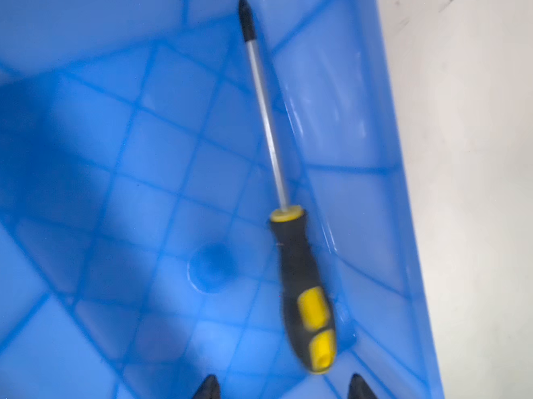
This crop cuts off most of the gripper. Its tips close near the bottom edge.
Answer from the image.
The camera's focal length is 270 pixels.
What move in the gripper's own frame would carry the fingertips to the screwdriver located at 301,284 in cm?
It's 1.0 cm to the right, 1.0 cm up and 4.2 cm forward.
